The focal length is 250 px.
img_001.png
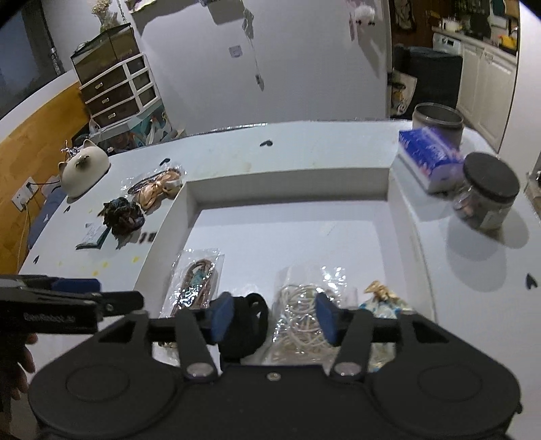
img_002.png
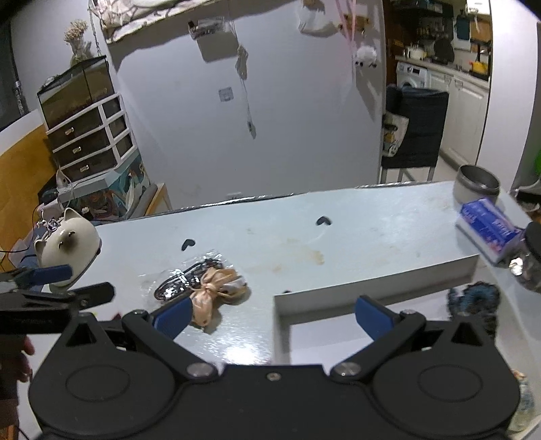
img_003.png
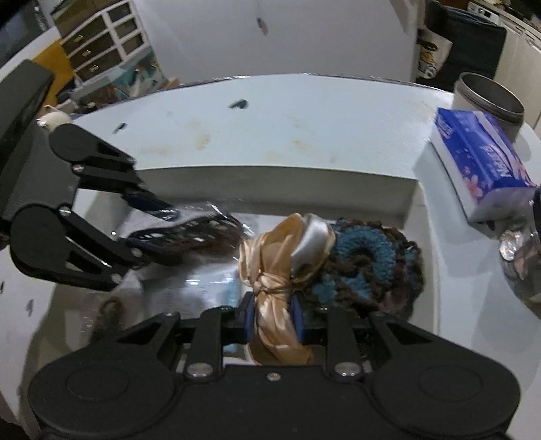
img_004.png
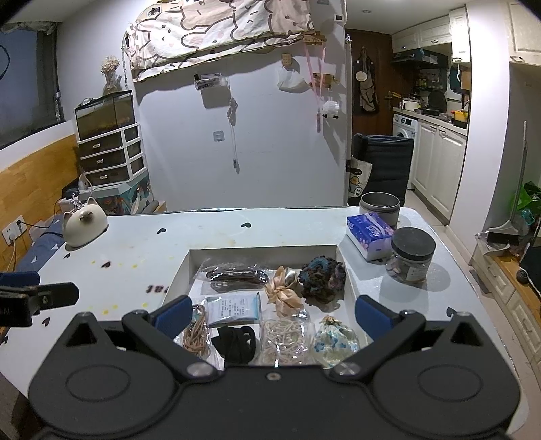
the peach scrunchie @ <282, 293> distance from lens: 43.1 cm.
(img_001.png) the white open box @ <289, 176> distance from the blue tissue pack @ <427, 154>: 22.4 cm.
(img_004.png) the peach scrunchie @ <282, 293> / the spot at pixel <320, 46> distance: 113.7 cm.
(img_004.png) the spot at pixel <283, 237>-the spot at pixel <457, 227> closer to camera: The spot at pixel <283, 237>.
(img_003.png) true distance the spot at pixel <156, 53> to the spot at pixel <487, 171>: 134.8 cm.
